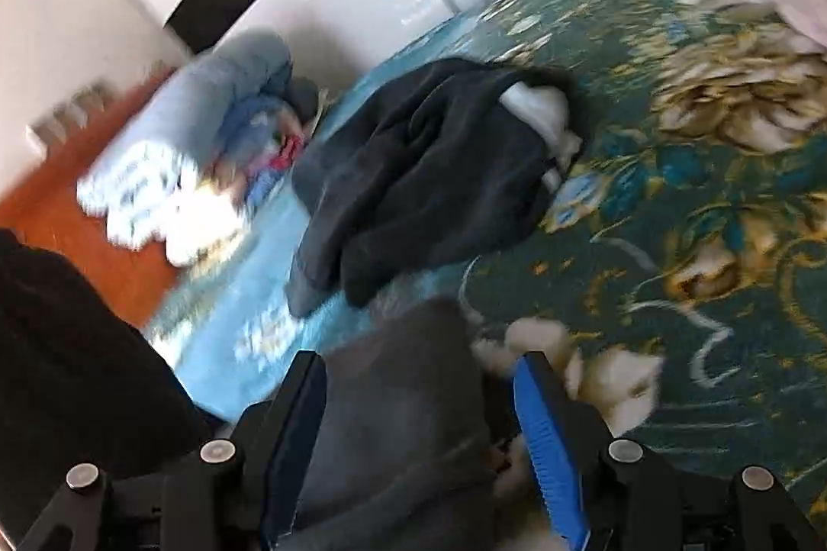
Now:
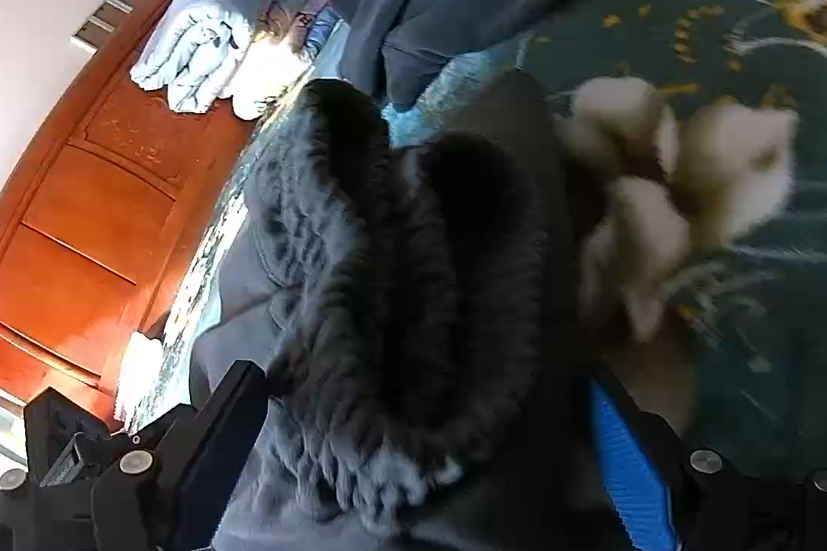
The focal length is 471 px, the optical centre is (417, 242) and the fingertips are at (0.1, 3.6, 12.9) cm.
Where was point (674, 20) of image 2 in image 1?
[589, 278]
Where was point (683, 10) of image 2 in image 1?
[597, 269]
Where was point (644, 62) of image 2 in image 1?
[563, 310]
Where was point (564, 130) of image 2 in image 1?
[494, 356]
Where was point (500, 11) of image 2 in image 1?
[450, 238]
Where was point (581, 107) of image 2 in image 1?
[511, 338]
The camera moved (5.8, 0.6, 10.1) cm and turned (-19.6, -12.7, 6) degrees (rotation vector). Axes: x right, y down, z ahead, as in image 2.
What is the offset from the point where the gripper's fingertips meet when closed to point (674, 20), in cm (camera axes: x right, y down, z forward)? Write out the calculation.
In image 1: (589, 278)
Lens distortion: too large to triangulate
Estimated depth: about 13.1 cm
Right of the camera: about 8.9 cm
Down from the camera: about -7.6 cm
From the fingertips = (right, down, depth) - fingertips = (8.9, -7.6, 13.1) - (0.1, 3.6, 12.9) = (8.8, -11.2, 0.2) cm
Between the fingers? no
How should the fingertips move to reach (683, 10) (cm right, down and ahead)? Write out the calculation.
In image 1: (597, 269)
Lens distortion: too large to triangulate
Estimated depth: about 12.8 cm
Right of the camera: about 9.2 cm
Down from the camera: about -8.0 cm
From the fingertips = (right, down, depth) - fingertips = (9.2, -8.0, 12.8) - (0.1, 3.6, 12.9) = (9.1, -11.6, -0.1) cm
Between the fingers? no
